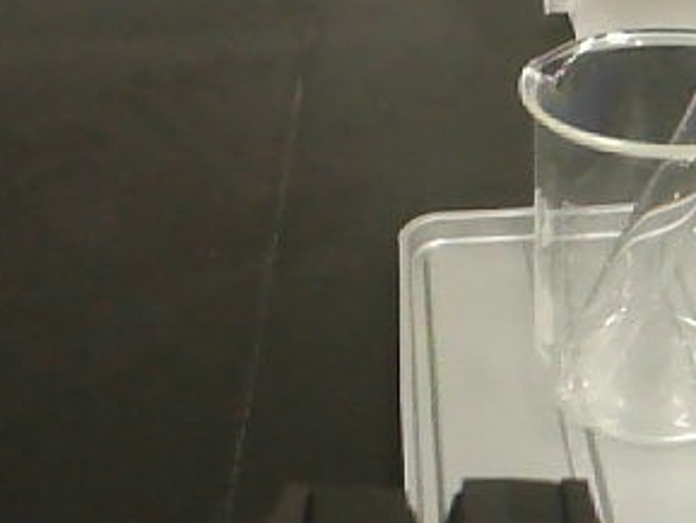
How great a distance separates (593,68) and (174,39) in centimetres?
33.0

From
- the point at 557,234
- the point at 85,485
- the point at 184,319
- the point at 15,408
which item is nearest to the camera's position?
the point at 557,234

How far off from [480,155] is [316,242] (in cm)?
9.1

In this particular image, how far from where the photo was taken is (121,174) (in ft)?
1.635

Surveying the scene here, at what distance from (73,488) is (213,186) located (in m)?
0.173

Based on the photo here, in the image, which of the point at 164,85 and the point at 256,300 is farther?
the point at 164,85

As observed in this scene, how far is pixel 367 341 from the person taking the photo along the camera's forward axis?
38.8cm

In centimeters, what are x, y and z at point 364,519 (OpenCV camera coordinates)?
(0.2, 2.2, 10.3)

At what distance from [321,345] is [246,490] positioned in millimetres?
67

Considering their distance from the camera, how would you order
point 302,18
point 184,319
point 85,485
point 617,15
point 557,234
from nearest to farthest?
1. point 557,234
2. point 85,485
3. point 184,319
4. point 617,15
5. point 302,18

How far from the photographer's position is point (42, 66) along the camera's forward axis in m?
0.599

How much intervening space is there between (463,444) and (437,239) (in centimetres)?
11.2

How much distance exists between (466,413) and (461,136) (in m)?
0.186

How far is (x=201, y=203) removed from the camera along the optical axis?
18.66 inches

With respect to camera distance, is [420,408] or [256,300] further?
[256,300]

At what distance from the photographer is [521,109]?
1.723 feet

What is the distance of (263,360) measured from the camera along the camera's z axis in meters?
0.383

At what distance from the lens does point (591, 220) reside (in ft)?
0.991

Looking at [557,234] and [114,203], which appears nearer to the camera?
[557,234]

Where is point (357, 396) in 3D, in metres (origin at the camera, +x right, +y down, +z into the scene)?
(0.003, 0.042, 0.365)

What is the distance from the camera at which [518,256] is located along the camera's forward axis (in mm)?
423

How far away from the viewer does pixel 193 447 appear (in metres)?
0.352

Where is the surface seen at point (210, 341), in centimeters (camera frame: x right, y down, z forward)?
(-4.4, 2.6, 39.5)
